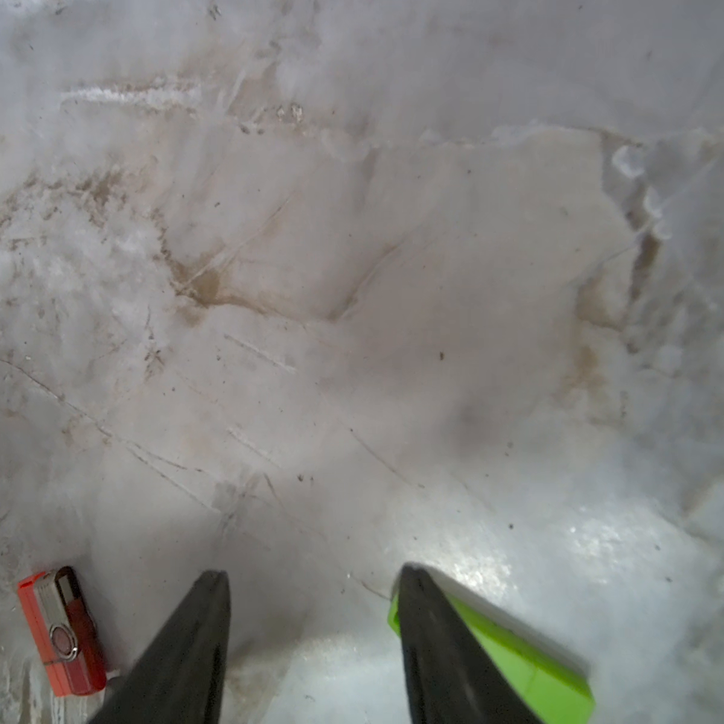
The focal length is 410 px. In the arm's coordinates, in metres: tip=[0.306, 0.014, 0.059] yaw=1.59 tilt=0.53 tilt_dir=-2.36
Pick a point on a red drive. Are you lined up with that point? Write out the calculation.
Red drive: pixel (63, 628)
Where the gripper would land: (370, 506)
Gap right in the image ≈ -0.139 m
Gap up in the image ≈ -0.073 m
Image right, in the arm's axes = (cos(yaw), sin(yaw)) = (cos(1.59), sin(1.59)) = (-0.019, 1.000)
Image up, in the arm's axes = (-sin(yaw), cos(yaw)) = (-1.000, -0.019)
Move = gap right × image right + gap up × image up = -0.139 × (-0.019, 1.000) + (-0.073) × (-1.000, -0.019) = (0.076, -0.138) m
Target = tip + move = (0.306, 0.014) + (0.076, -0.138) = (0.382, -0.124) m
Length of the move = √(0.076² + (-0.138)²) = 0.158 m
Lined up (within 0.02 m)? 0.158 ≥ 0.02, so no
